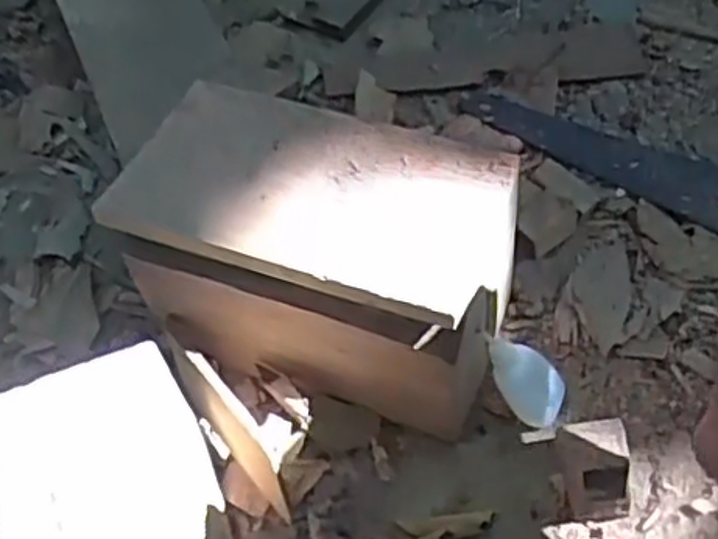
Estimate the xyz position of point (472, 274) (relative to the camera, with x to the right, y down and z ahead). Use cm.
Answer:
(7.6, 0.4, 59.1)

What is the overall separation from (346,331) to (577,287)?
0.213 meters

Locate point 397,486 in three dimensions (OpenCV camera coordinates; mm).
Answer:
(27, 148, 606)

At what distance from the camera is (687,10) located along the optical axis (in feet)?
2.794

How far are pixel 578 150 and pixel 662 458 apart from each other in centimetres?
28.0

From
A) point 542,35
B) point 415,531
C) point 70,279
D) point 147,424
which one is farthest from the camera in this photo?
point 542,35

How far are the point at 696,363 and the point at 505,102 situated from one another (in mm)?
301

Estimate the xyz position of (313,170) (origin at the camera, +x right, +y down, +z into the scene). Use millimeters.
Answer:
(-28, -62, 561)

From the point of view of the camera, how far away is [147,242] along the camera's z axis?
0.568 meters

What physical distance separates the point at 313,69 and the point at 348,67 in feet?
0.114

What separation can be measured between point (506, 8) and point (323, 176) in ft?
1.358

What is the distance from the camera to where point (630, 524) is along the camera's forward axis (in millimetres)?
576

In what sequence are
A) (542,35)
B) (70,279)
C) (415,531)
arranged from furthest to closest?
1. (542,35)
2. (70,279)
3. (415,531)

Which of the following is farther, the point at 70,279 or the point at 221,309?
the point at 70,279

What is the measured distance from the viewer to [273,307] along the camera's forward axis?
577 millimetres

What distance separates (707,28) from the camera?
0.836 metres

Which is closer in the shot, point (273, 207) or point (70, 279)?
point (273, 207)

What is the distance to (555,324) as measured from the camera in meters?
0.664

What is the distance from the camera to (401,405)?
620 mm

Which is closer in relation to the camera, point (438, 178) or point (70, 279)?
point (438, 178)

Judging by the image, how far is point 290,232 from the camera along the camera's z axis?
0.557 metres

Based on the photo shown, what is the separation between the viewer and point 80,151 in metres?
0.818

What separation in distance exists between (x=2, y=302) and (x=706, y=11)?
0.694 meters
